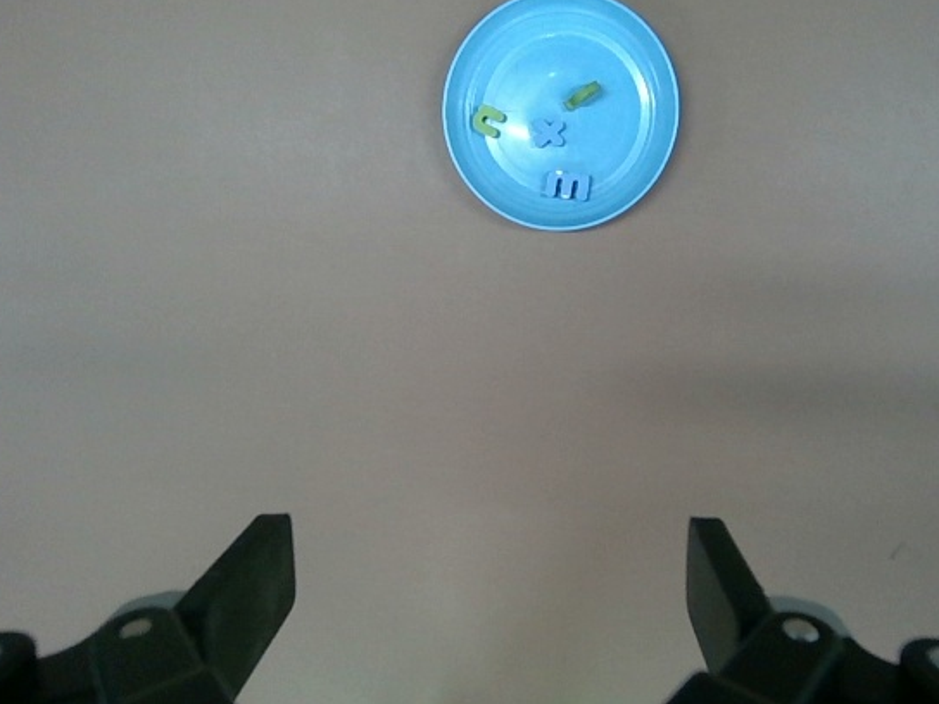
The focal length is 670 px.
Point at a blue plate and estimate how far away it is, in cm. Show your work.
Pixel: (563, 95)
Opposite edges: (444, 109), (679, 109)
Apparent size = 679 − 444 = 235 px
Actual size ≈ 19.7 cm
Depth = focal length × actual size / apparent size = 670 × 19.7 / 235 = 56.2 cm
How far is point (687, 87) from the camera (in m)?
0.57
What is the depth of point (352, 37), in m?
0.58
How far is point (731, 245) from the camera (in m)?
0.59
